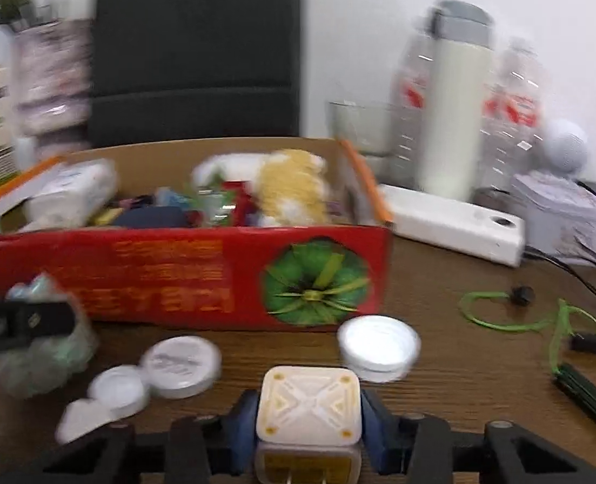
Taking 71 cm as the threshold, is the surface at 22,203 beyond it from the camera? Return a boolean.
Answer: false
